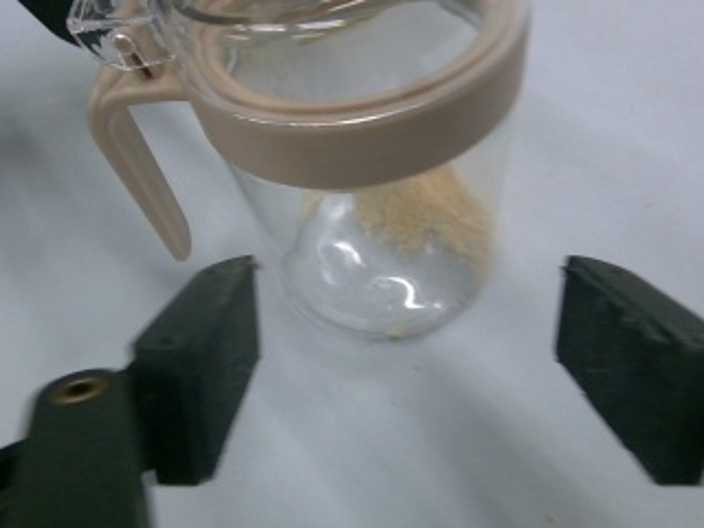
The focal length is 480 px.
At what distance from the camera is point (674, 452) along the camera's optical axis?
0.222 ft

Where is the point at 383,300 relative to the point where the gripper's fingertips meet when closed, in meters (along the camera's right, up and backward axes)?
(-0.002, -0.006, -0.058)

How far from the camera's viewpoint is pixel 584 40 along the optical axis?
0.232 meters

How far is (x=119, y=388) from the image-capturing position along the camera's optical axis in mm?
64

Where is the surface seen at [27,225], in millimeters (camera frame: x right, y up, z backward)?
(-148, 18, -223)

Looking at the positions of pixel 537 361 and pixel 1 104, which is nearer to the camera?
pixel 537 361

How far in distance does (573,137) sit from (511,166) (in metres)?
0.031

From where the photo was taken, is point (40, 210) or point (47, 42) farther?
point (47, 42)

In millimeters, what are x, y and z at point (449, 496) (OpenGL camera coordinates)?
(27, -65, -132)

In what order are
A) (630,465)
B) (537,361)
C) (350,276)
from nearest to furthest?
(630,465), (537,361), (350,276)

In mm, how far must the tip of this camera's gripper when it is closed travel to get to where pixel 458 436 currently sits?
56

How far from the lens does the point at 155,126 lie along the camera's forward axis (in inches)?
9.83

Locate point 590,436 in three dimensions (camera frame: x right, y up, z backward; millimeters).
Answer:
(68, -49, -133)

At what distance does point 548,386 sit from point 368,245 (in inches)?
3.19

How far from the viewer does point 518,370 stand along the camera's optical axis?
14.7 cm

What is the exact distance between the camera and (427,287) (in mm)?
170

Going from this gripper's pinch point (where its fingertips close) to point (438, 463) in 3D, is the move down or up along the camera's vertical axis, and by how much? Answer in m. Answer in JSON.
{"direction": "down", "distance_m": 0.051}

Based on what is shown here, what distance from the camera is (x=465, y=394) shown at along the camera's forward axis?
146 millimetres

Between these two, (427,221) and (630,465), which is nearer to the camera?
(630,465)

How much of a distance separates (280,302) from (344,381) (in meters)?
0.040

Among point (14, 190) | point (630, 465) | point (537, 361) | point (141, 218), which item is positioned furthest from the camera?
point (14, 190)

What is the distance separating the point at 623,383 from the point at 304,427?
99mm

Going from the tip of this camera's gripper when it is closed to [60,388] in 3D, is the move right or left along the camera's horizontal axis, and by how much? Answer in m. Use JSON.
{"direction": "left", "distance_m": 0.052}

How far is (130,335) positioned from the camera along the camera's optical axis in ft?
0.590

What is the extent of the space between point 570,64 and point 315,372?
18.7cm

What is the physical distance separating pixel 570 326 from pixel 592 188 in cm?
11.1

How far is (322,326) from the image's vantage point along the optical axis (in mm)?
168
